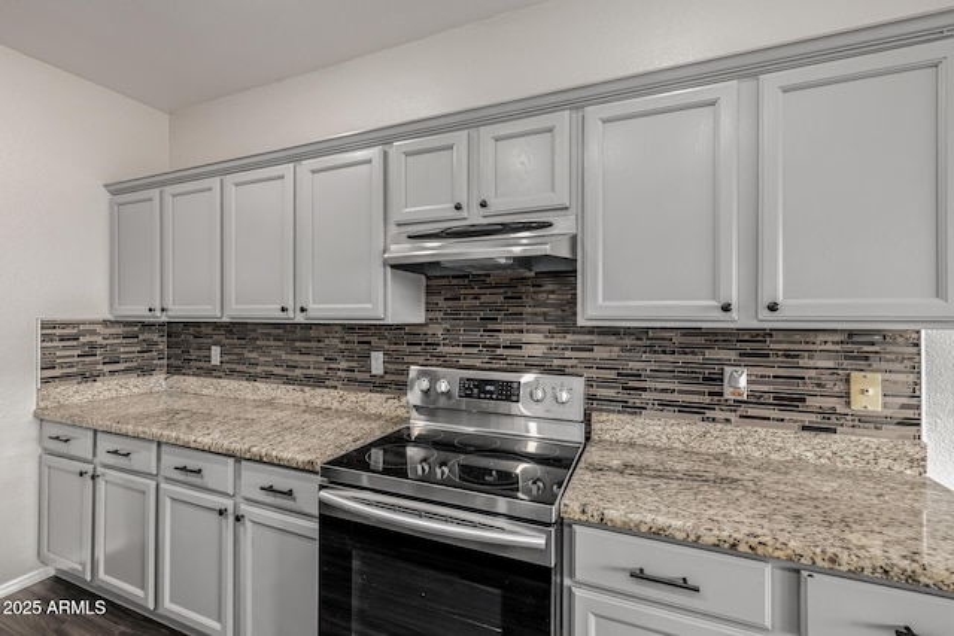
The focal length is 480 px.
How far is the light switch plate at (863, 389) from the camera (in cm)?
153.0
